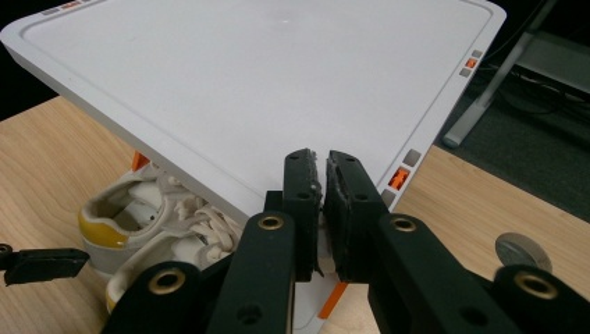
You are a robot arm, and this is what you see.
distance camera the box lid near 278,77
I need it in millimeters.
167
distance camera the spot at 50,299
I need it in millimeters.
242
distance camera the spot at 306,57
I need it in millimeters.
182
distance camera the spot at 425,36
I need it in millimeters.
203
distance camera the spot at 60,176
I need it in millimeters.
317
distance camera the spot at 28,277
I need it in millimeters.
194
